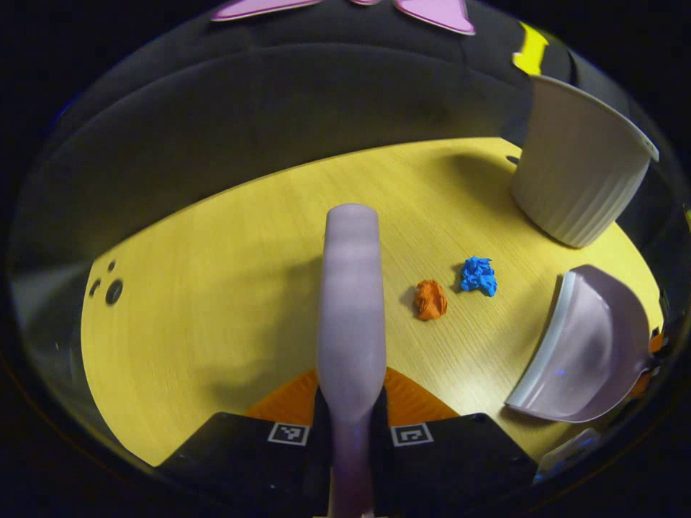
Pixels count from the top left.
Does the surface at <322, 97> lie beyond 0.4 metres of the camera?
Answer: Nope
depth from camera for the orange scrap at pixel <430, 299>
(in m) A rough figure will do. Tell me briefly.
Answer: Estimated at 0.19 metres.
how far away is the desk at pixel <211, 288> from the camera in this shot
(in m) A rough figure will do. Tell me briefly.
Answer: Roughly 0.22 metres.
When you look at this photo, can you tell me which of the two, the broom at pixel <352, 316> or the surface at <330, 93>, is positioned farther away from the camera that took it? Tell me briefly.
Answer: Looks like the surface at <330, 93>.
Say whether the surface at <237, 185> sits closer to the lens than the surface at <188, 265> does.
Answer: Nope
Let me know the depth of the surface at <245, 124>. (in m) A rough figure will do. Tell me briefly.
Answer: 0.24 metres from the camera.
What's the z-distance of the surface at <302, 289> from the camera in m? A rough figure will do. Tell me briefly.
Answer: 0.22 metres or so.
